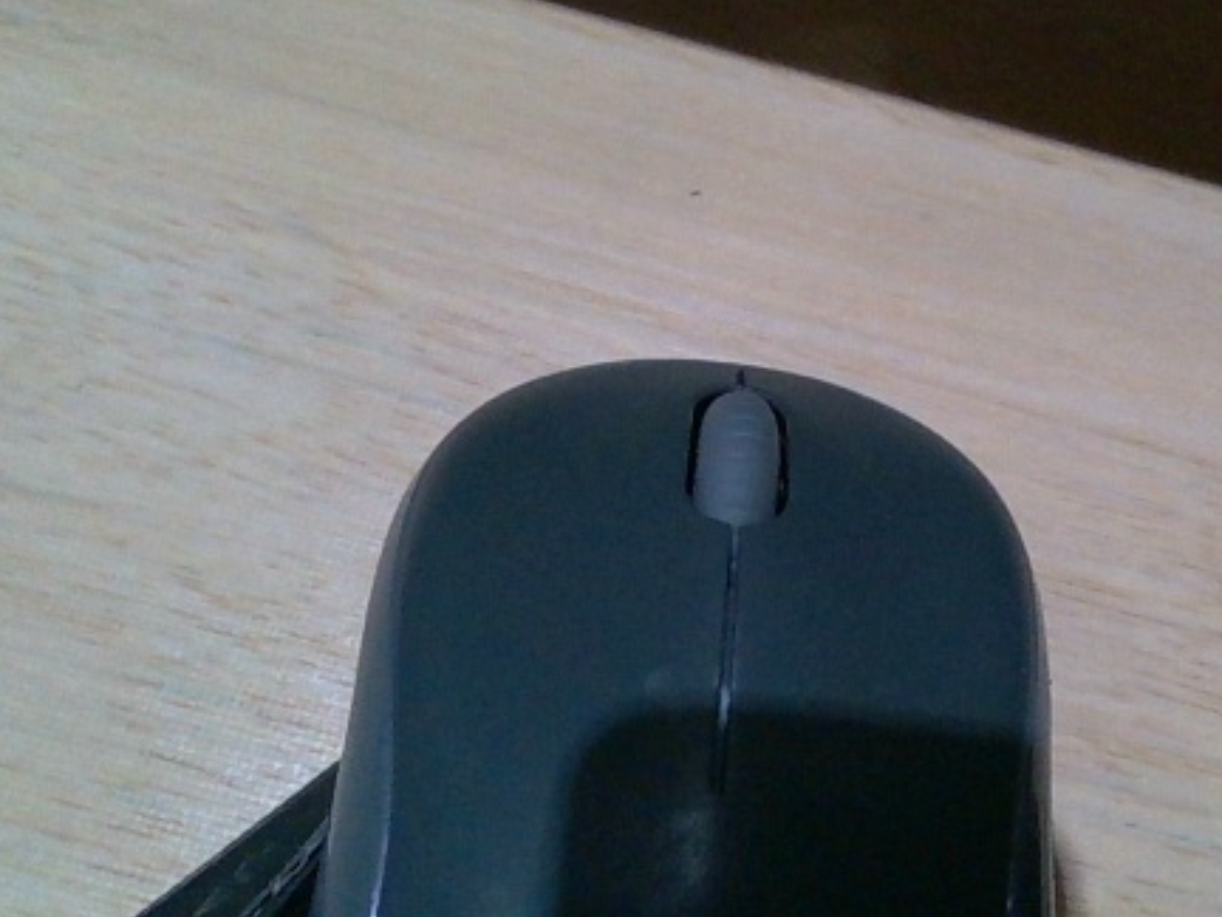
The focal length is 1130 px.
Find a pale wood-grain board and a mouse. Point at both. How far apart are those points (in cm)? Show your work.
Pale wood-grain board: pixel (151, 400), depth: about 11.8 cm
Mouse: pixel (700, 683), depth: about 7.8 cm
Gap across the image: about 6.5 cm
Depth gap = 11.8 - 7.8 = 4.0 cm
Total distance = sqrt(gap across the image^2 + depth gap^2) = sqrt(6.5^2 + 4.0^2) = 7.6 cm
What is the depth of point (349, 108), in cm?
13.8
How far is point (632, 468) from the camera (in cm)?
8.9
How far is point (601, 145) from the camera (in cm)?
14.0
